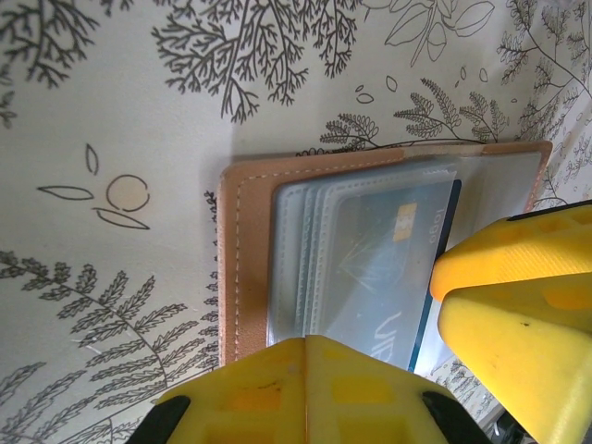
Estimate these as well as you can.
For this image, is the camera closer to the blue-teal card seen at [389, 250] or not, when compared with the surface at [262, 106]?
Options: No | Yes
No

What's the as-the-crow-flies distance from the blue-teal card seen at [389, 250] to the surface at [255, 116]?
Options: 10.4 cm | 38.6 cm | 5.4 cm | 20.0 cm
5.4 cm

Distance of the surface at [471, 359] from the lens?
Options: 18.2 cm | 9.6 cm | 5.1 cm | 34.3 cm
9.6 cm

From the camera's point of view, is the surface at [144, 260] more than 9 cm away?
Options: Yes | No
No

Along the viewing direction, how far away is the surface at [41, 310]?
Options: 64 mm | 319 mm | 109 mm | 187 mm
64 mm

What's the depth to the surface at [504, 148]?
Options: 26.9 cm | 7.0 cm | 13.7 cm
13.7 cm

